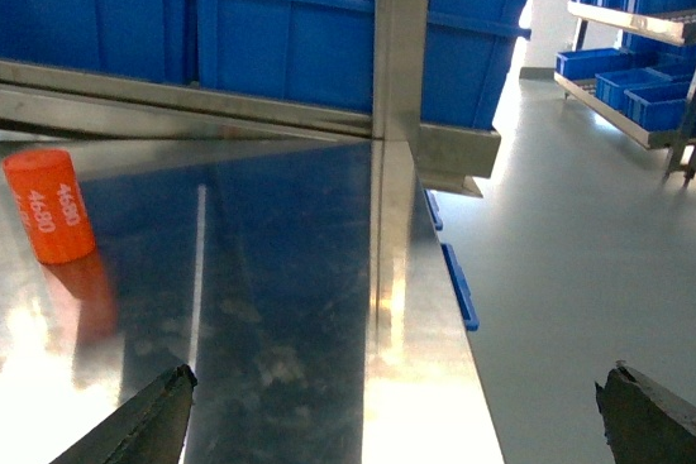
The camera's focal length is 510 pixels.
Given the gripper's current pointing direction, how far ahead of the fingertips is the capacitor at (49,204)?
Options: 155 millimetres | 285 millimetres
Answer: 285 millimetres
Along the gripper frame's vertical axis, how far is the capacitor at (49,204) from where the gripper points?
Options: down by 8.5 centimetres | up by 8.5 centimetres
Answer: down by 8.5 centimetres
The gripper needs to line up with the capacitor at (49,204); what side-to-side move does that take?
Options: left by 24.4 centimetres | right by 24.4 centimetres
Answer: left by 24.4 centimetres
